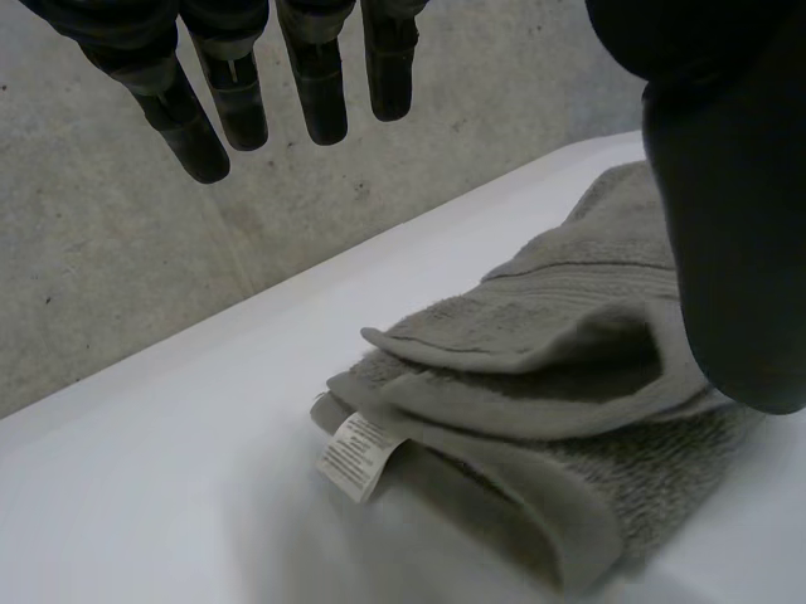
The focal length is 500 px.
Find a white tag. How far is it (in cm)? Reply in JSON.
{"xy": [359, 457], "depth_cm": 26.0}
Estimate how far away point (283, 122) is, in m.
0.666
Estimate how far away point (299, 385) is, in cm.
36.7
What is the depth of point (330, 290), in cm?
57.0
